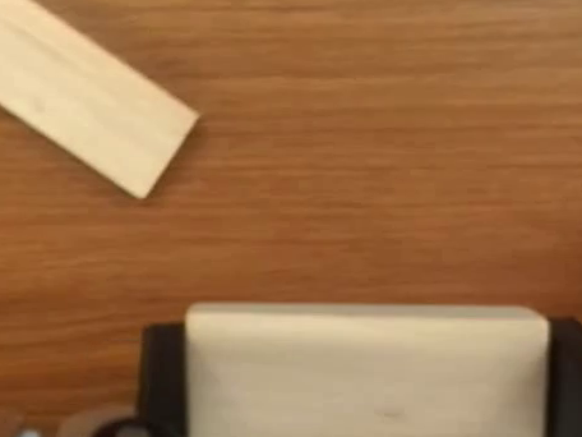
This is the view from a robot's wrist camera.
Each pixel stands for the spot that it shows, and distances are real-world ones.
Operator: How far does the point at [498, 42] sit from the point at [396, 367]? Tell me briefly.
Robot: approx 15.4 centimeters
Operator: Work out how far the point at [92, 130] is from the point at [116, 100]. Tell me briefly.
Robot: About 1.1 centimeters.
Operator: The point at [379, 73]: less than 40 centimeters from camera? Reply YES or NO.
Robot: YES.
Operator: In this picture, how far from the camera is the point at [204, 97]? Answer in a sentence.
Robot: The depth is 29.0 centimeters.
Operator: Range to the point at [498, 42]? Tell me briefly.
Robot: Close to 29.2 centimeters.
Operator: please estimate depth for the point at [116, 100]
Tell me briefly.
Robot: 26.7 centimeters or so.
Operator: distance from camera to the point at [451, 73]? Answer in a sentence.
Robot: The camera is 29.3 centimeters from the point at [451, 73].
Operator: What's the camera depth reading for the point at [92, 130]? Tell me briefly.
Robot: Somewhere near 26.8 centimeters.
